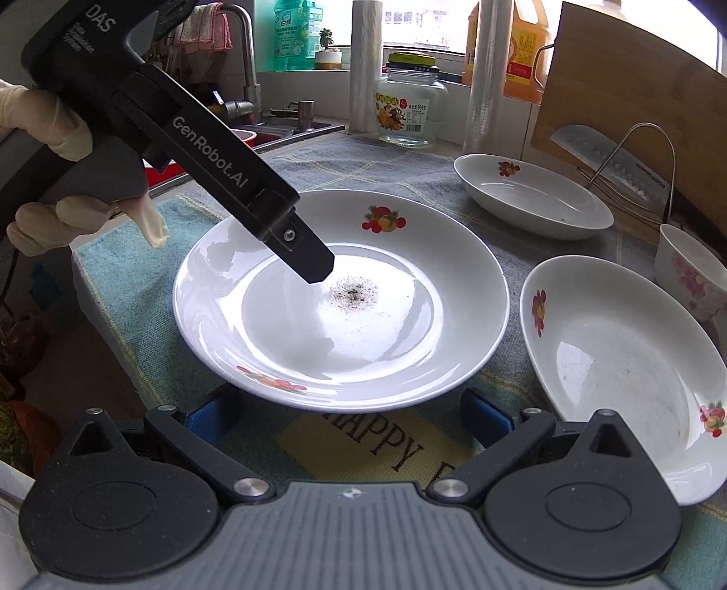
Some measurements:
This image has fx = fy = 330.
Q: Do you think pixel column 544, row 445 or pixel column 608, row 320 is closer to the camera?
A: Pixel column 544, row 445
Q: What's the distance between pixel column 311, row 212 and pixel column 608, row 320 (inches)?
A: 9.1in
Q: how about pixel column 311, row 212, is it farther than 5in from the camera
A: Yep
Q: Range to pixel column 389, row 322 (inches)?
A: 7.3in
Q: Estimate the camera's range to pixel column 374, row 303. Give it in inches.
A: 7.7in
Q: Pixel column 374, row 303 from pixel column 104, row 418, distance (inches)?
A: 6.0in
Q: Could you check if pixel column 104, row 418 is closer to the camera than 6in?
A: Yep
